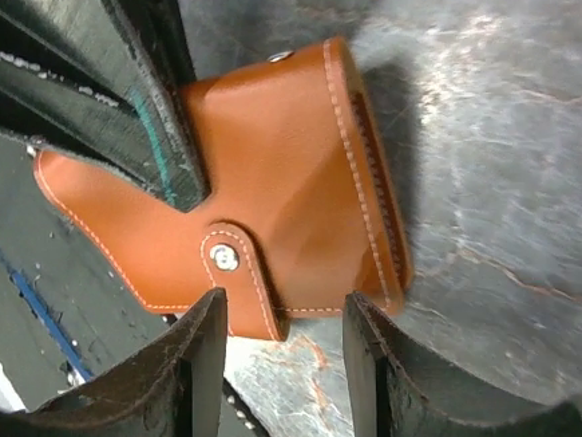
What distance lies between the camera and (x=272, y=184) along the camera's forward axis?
0.145 meters

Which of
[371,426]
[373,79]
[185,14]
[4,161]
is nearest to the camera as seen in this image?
[371,426]

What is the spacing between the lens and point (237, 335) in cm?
17.7

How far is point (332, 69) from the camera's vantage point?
0.126 metres

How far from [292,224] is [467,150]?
0.051 m

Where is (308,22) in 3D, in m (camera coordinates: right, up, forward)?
(0.005, 0.059, 0.161)

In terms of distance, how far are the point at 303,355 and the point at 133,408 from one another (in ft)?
0.368

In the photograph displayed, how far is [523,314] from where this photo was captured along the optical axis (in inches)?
5.42

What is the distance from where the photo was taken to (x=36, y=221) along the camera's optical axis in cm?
24.5

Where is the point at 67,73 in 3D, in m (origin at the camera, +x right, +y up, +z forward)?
(-0.055, 0.036, 0.130)

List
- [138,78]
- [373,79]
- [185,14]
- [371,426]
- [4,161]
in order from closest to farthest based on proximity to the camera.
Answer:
1. [371,426]
2. [138,78]
3. [373,79]
4. [185,14]
5. [4,161]

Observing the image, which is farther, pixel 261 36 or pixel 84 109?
pixel 261 36

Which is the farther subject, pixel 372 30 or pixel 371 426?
pixel 372 30

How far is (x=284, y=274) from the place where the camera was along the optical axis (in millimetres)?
159

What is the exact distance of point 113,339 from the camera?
227 millimetres

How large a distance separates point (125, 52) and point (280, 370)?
11.4 cm

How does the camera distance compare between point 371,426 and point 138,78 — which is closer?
point 371,426

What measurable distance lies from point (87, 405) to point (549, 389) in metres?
0.118

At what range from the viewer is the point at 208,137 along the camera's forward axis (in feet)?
0.479

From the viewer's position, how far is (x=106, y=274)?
225mm

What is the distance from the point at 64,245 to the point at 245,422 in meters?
0.116

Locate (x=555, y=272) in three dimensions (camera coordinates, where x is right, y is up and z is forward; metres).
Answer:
(0.068, -0.014, 0.133)
